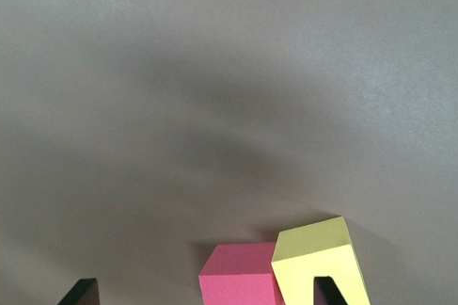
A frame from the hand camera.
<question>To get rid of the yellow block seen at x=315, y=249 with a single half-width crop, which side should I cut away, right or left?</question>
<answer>right</answer>
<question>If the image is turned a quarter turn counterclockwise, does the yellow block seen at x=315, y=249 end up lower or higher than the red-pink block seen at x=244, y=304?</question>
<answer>higher</answer>
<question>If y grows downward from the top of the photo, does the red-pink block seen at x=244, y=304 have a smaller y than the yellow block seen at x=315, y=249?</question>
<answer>no</answer>
